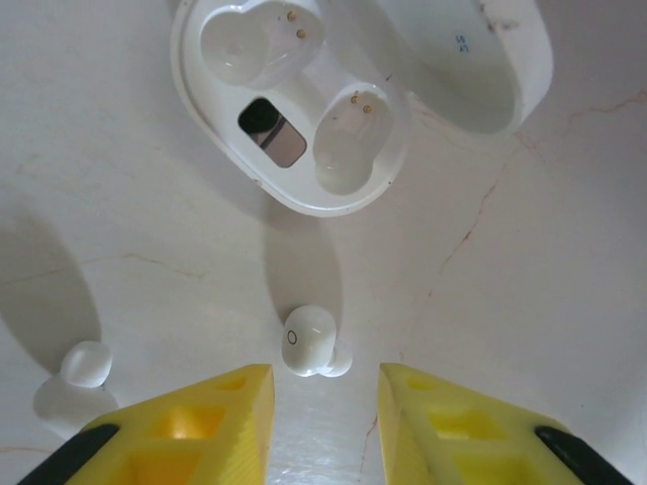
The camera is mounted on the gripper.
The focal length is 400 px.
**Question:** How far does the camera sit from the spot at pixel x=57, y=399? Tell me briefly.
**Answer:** 4.0 inches, roughly.

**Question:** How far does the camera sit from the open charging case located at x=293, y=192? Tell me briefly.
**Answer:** 3.6 inches, roughly.

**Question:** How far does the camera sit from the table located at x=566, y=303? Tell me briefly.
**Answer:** 6.2 inches, roughly.

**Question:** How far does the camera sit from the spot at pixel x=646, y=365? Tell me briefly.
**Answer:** 7.4 inches, roughly.

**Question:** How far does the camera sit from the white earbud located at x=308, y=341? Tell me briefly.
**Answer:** 4.6 inches, roughly.

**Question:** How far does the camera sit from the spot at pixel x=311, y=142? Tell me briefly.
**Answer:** 3.5 inches, roughly.

